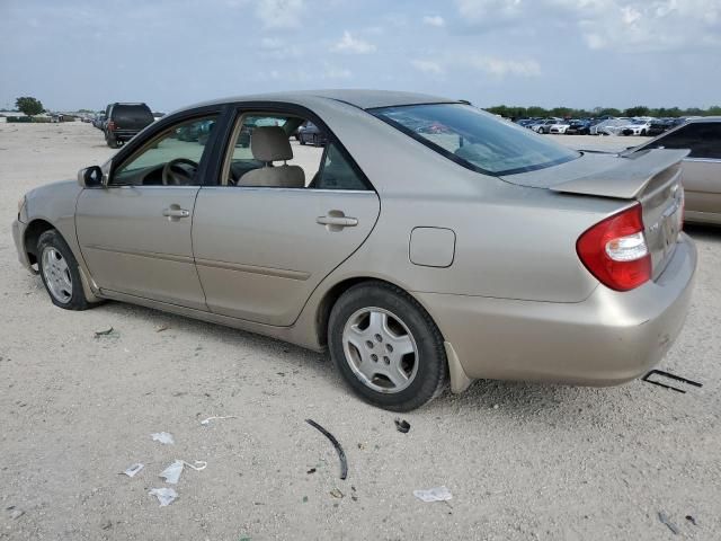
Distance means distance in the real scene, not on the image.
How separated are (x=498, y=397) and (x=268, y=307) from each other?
1.39m

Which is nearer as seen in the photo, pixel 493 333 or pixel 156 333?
pixel 493 333

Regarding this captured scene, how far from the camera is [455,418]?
3.27 meters

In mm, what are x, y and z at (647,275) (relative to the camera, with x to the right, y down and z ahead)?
(1235, 22, 2723)

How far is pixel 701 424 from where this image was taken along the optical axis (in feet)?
10.3

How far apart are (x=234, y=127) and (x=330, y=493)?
2250mm

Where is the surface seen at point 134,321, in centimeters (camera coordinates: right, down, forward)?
(-172, 39, 482)

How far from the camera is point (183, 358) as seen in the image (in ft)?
13.4

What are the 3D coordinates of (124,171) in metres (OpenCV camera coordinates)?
(-1.66, -0.69, 4.45)

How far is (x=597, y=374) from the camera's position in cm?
271

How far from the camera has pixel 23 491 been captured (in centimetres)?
270

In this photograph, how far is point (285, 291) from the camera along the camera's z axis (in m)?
3.52

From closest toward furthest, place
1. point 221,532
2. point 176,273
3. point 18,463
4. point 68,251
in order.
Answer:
point 221,532, point 18,463, point 176,273, point 68,251

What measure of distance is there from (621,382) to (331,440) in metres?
1.36

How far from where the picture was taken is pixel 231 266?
370 centimetres

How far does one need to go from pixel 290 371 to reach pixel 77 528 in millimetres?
1613

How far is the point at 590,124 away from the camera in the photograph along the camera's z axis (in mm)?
50719

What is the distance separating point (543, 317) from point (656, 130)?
1778 inches

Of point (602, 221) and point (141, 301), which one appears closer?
point (602, 221)

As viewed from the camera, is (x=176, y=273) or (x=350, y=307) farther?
(x=176, y=273)

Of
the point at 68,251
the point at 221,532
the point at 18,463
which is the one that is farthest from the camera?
the point at 68,251

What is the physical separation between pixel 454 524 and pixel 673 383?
6.00 ft

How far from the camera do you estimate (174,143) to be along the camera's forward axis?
4.32 m
